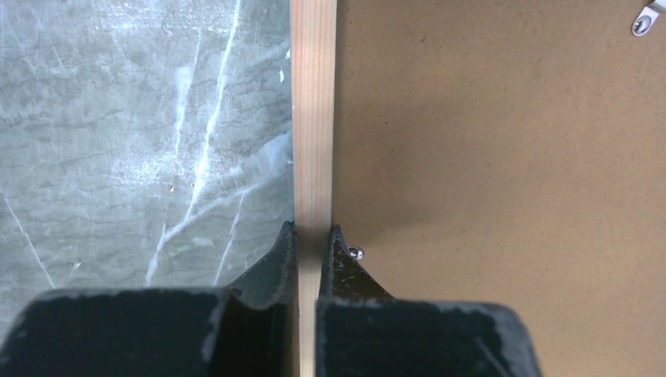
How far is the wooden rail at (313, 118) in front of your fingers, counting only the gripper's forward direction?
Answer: It's 21 millimeters.
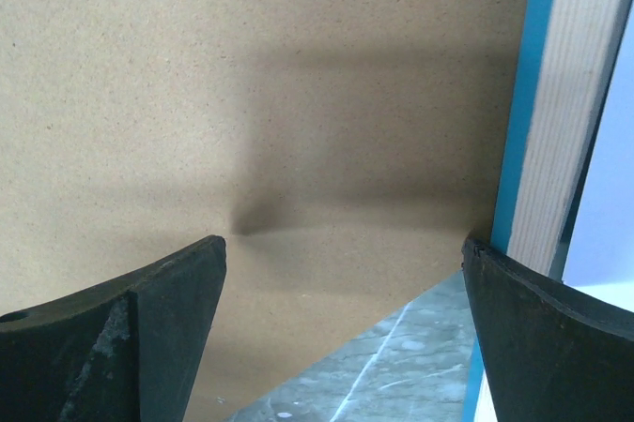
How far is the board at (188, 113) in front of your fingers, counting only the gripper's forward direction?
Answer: It's 30 millimeters.
